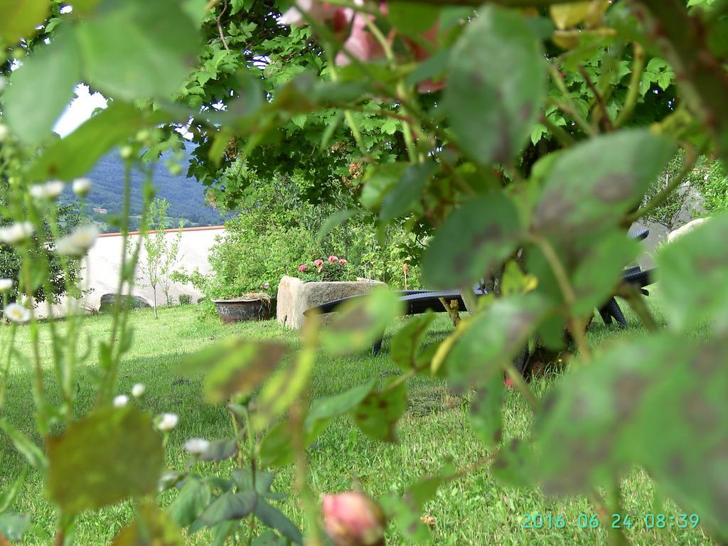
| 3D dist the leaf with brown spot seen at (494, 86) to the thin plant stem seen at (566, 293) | 72 mm. |
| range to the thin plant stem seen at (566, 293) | 319 mm. |
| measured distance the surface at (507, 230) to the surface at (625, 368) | 59 mm. |
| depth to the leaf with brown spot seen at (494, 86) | 319 mm. |
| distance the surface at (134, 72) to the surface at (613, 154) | 158 mm. |
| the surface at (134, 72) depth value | 318 mm. |
